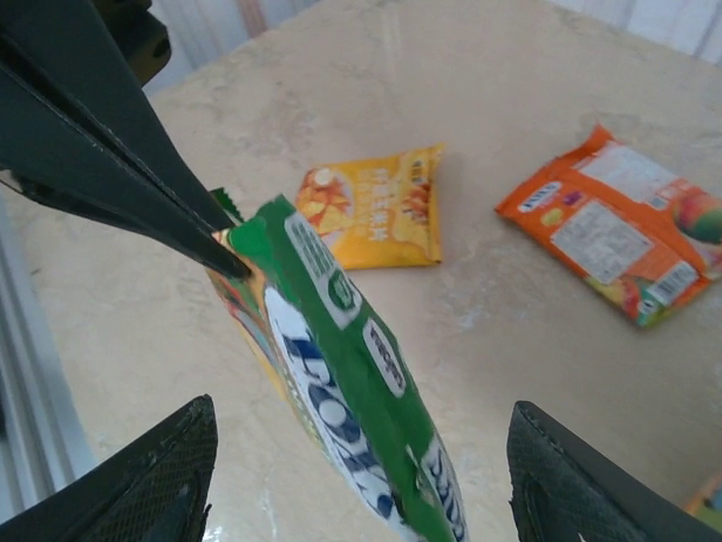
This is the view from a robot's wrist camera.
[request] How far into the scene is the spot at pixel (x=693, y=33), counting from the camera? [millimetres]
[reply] about 484 millimetres
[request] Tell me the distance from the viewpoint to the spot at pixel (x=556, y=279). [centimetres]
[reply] about 38.1 centimetres
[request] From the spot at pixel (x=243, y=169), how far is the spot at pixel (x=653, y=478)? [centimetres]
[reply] about 46.5 centimetres
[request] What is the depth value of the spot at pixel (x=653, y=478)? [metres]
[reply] about 0.295 metres
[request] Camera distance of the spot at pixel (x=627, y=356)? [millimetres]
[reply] about 339 millimetres
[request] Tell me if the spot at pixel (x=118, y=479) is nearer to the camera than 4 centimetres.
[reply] no
